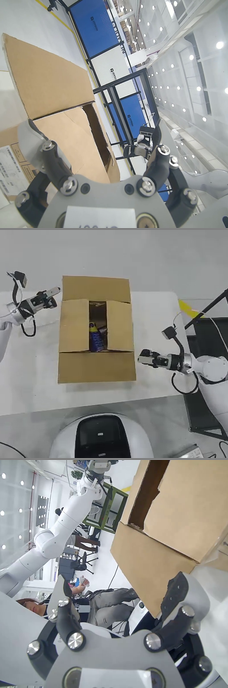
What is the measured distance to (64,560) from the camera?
5.692 m

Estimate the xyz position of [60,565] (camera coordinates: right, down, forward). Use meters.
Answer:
(-2.938, -0.450, 5.704)

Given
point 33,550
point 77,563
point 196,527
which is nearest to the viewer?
point 196,527

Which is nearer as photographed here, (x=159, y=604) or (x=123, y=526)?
(x=159, y=604)

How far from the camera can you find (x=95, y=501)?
5.472 feet

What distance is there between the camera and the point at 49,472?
5249 mm

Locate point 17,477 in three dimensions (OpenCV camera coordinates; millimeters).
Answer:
(-5035, -5025, 4666)

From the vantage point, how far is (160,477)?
24.6 cm

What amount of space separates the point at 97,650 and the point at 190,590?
7.3 centimetres

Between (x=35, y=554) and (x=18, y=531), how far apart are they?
787.2 centimetres

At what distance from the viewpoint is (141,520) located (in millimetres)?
312

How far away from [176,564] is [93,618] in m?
0.989

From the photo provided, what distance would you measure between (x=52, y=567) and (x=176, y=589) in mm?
7134

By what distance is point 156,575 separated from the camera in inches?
7.23

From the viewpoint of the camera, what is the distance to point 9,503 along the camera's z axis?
478.6 centimetres

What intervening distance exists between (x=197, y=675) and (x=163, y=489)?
245 millimetres

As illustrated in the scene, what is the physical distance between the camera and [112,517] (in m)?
1.813

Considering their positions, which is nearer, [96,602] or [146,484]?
[146,484]

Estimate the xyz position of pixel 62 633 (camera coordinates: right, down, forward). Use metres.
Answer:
(-0.034, 0.039, 0.068)

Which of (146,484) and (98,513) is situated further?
(98,513)

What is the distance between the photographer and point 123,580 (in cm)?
167.8

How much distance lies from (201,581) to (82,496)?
52.6 cm

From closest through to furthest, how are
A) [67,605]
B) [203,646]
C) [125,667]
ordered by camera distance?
[125,667] → [67,605] → [203,646]
